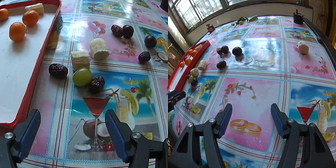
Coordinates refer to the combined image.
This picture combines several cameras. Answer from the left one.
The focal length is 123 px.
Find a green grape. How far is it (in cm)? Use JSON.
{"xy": [82, 77], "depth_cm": 15.3}
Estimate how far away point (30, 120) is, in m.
0.092
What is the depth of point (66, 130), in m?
0.132
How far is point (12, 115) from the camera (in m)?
0.139
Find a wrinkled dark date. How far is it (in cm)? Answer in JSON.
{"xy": [58, 71], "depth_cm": 16.0}
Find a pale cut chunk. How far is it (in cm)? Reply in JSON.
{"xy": [35, 8], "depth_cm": 24.1}
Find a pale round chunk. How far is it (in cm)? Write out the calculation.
Position in the image: (99, 49)
Edge pixels: (95, 38), (102, 60)
Size in pixels = sqrt((102 - 95)**2 + (60 - 38)**2) = 23 px
Real size ~ 3.5 cm
Depth = focal length * real size / size in pixels = 123 * 3.5 / 23 = 18.7 cm
